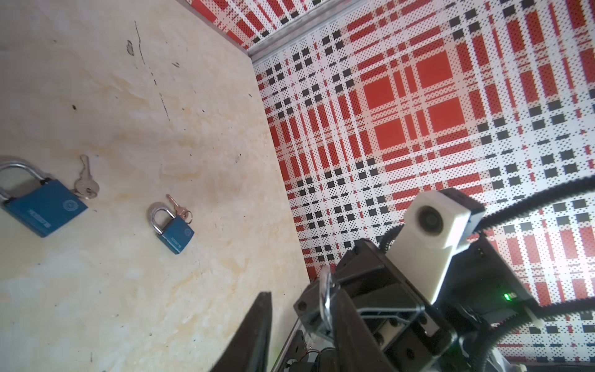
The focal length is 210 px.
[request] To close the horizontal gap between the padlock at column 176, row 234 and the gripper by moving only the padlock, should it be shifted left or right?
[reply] Right.
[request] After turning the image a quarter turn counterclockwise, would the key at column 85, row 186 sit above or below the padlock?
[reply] Below.
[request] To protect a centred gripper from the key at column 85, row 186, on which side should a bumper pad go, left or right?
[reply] Left.
